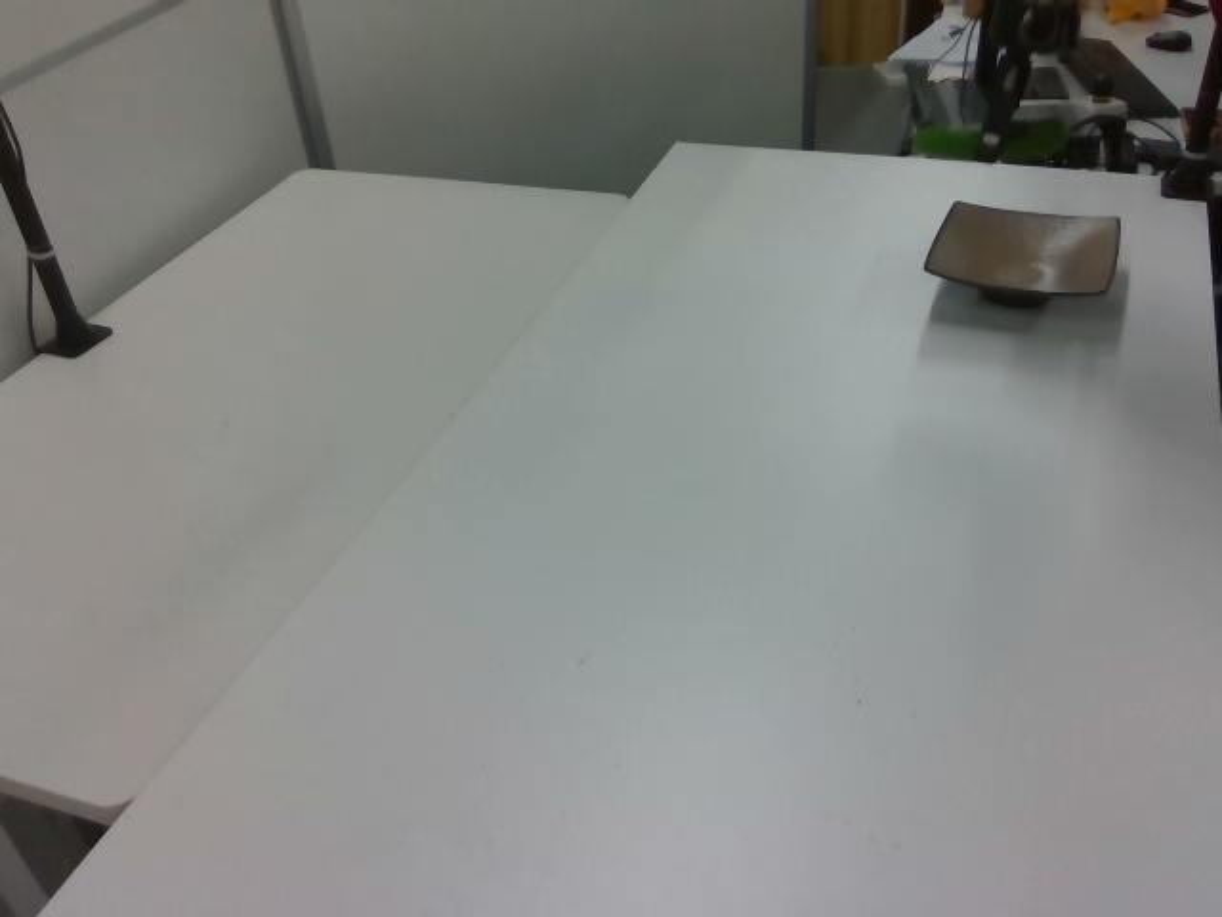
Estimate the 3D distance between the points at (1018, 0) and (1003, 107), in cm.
10.9
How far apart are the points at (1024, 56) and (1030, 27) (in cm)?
2.9
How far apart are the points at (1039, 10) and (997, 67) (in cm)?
7.4
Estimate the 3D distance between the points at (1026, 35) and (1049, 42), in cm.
2.7
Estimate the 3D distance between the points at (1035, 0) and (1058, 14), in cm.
2.8
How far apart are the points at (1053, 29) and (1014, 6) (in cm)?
4.7
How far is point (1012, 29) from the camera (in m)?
1.198
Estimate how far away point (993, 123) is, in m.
1.246
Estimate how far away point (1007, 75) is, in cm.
121.7
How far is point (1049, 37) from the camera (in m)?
1.197
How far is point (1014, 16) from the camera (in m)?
1.191
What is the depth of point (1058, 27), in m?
1.195
